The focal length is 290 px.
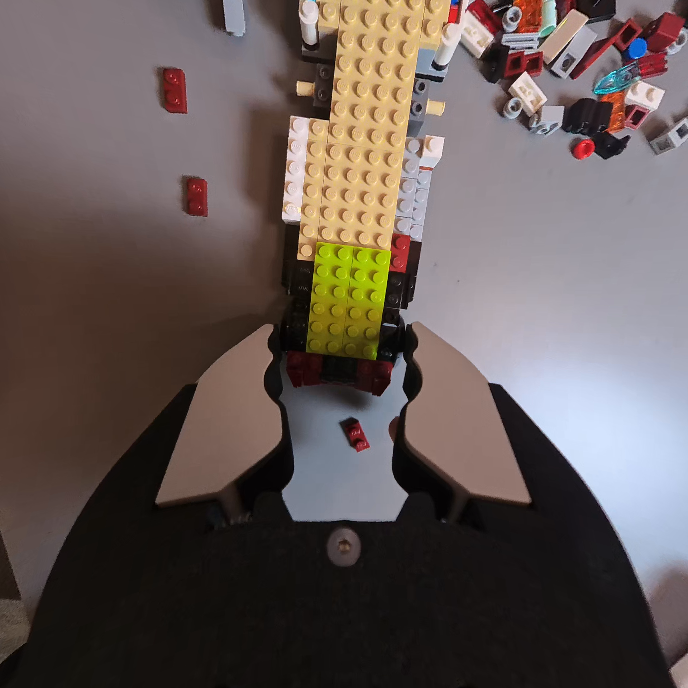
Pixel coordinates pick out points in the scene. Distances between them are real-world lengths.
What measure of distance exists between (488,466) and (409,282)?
0.09 m

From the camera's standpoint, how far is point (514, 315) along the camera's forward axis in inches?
6.00

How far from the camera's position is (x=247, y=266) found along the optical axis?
0.478ft

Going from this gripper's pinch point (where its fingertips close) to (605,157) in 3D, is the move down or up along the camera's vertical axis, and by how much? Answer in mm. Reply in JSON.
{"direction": "up", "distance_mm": 81}

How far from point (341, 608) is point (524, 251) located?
0.16m

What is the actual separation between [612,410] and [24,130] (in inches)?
12.95

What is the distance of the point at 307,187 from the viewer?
0.12 metres

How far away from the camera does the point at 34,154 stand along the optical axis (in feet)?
0.44

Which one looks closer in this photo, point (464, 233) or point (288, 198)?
point (288, 198)

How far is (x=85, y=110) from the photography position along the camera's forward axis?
0.13m

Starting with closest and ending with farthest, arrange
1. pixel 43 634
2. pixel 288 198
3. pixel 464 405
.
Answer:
pixel 43 634, pixel 464 405, pixel 288 198

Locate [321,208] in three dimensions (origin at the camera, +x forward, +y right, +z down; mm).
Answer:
(123, -10, -58)

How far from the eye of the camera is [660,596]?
0.18m

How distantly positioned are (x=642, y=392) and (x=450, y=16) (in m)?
0.20

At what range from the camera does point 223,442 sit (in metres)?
0.07

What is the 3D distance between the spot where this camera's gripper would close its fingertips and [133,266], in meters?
0.11

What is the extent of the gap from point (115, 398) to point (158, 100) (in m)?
0.15

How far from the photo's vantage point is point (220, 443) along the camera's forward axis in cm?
7.2

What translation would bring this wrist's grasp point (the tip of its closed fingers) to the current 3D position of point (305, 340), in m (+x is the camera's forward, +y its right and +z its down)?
(-0.013, -0.017, 0.007)

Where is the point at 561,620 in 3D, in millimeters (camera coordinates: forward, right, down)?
(42, 31, 40)

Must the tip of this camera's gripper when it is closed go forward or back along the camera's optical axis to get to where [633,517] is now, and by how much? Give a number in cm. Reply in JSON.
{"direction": "forward", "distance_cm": 2.9}

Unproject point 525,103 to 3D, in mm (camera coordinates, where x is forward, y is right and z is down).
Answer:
(131, 82, -109)

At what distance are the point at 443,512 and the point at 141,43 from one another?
0.22 meters

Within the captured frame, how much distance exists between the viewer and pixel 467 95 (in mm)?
135

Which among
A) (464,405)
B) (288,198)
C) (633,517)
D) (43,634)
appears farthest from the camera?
(633,517)

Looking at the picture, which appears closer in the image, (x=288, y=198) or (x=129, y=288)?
(x=288, y=198)
